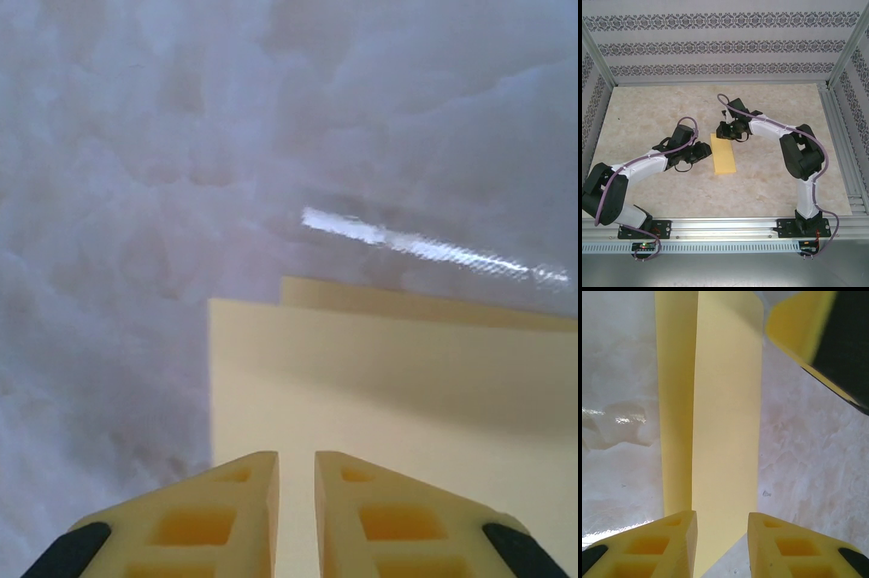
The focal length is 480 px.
Question: Question for the scene: gripper goes 0.031 m ahead in its facing direction — is the paper at 296,462 still beyond it? True or false?
Answer: True

